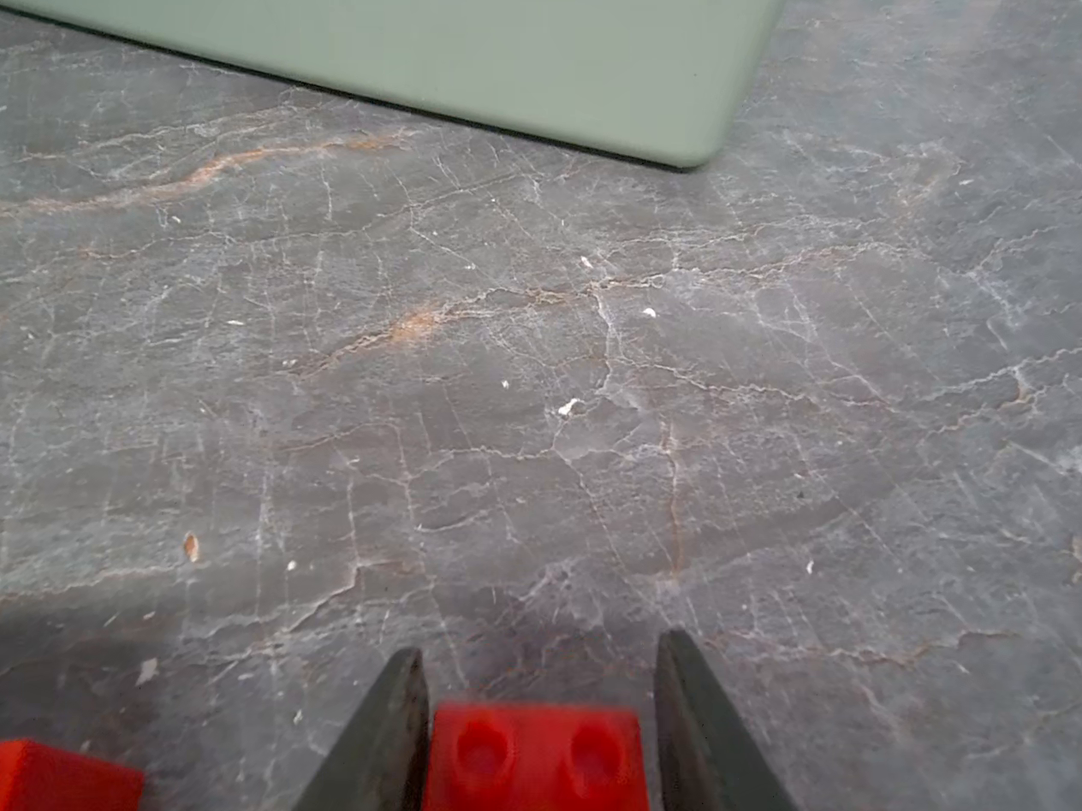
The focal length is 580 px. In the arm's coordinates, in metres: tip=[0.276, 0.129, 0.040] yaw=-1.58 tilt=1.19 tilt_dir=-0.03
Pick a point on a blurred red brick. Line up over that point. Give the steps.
Blurred red brick: at (530, 792)
Going straight down, the gripper lands at: (530, 737)
Offset right in the image ≈ -0.002 m
Offset up in the image ≈ -0.014 m
Image right, in the arm's axes = (cos(yaw), sin(yaw)) = (cos(-1.58), sin(-1.58)) = (-0.009, -1.000)
Image up, in the arm's axes = (-sin(yaw), cos(yaw)) = (1.000, -0.009)
Move = offset right × image right + offset up × image up = -0.002 × (-0.009, -1.000) + (-0.014) × (1.000, -0.009) = (-0.014, 0.002) m
New position = tip + move = (0.276, 0.129) + (-0.014, 0.002) = (0.262, 0.131) m
Length of the move = √((-0.014)² + 0.002²) = 0.014 m
Lined up before the move (within 0.02 m)? 0.014 < 0.02, so yes
